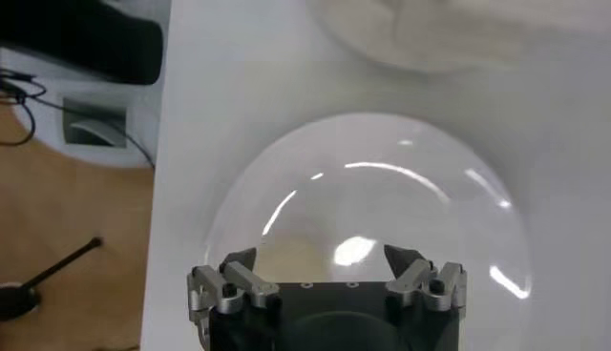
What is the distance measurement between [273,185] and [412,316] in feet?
0.625

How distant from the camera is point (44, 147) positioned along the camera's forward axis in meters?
1.038

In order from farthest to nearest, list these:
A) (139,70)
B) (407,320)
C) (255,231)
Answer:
(139,70)
(255,231)
(407,320)

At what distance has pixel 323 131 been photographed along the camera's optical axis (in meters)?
0.299

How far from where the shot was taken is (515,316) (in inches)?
12.03

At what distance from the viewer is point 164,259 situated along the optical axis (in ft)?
1.053

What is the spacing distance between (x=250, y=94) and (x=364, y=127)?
121 mm

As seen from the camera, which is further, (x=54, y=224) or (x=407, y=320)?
(x=54, y=224)

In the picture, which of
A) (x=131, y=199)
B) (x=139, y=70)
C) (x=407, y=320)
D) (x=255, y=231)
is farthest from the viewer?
(x=131, y=199)

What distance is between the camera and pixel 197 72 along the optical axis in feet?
1.059

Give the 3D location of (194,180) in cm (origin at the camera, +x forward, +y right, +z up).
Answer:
(32.2, -11.7, 0.1)

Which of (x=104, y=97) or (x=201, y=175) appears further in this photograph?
(x=104, y=97)

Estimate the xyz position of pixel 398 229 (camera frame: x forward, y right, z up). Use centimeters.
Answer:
(31.9, 9.2, -4.9)

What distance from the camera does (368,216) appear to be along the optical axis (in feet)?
1.044

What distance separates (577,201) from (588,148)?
2.26 inches

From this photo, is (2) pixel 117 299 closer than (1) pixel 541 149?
No

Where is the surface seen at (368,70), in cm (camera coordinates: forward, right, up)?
(32.6, 6.2, 11.6)

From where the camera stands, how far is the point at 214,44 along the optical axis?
0.324 m

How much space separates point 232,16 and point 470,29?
0.816 ft

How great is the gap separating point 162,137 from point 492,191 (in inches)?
13.06

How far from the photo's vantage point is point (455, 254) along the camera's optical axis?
0.317m

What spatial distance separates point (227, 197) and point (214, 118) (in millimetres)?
87

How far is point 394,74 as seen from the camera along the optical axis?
327 mm
